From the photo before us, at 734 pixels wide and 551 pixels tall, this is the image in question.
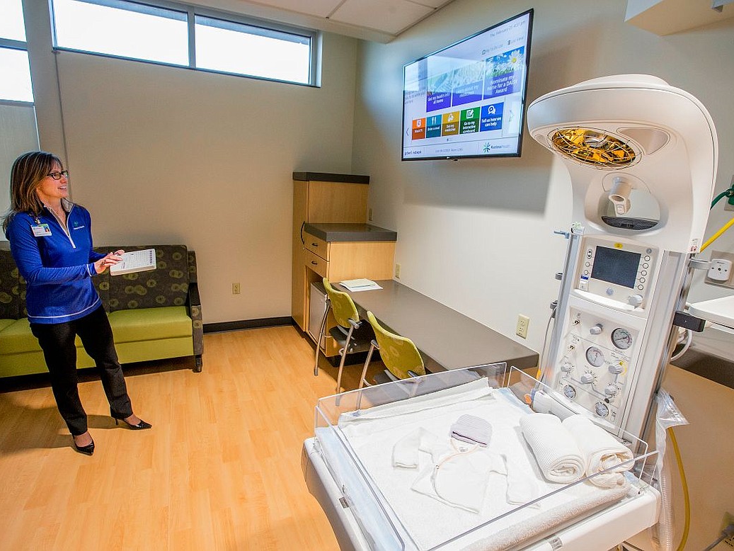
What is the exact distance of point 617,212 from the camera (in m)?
1.07

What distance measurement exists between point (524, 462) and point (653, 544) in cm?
47

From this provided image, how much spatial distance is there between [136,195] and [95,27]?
1231 millimetres

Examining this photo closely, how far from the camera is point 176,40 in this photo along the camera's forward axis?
10.8ft

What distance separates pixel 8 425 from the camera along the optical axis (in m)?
2.36

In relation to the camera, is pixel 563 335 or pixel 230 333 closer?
pixel 563 335

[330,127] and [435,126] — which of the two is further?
[330,127]

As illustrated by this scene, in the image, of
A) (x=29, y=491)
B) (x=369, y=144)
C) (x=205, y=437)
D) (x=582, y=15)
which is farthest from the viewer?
(x=369, y=144)

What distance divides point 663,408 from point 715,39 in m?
1.11

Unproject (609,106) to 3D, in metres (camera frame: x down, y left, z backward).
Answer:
(-0.36, -0.51, -0.83)

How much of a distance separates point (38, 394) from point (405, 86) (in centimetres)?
313

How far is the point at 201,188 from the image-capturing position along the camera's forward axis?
11.5 ft

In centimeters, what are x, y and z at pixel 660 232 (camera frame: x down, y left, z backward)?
(-11, -73, -97)

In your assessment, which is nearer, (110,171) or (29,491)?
(29,491)

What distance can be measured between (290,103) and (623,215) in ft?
10.3

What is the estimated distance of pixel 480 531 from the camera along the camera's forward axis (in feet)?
2.44

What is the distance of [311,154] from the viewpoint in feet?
12.4

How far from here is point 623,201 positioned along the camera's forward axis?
3.41 ft

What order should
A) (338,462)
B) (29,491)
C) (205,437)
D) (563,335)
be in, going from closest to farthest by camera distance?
(338,462)
(563,335)
(29,491)
(205,437)

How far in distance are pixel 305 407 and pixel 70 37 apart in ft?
10.3

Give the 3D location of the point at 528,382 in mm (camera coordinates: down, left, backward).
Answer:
(332, -505, -1231)

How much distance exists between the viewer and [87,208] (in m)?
3.22

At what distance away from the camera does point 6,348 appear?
8.45 ft
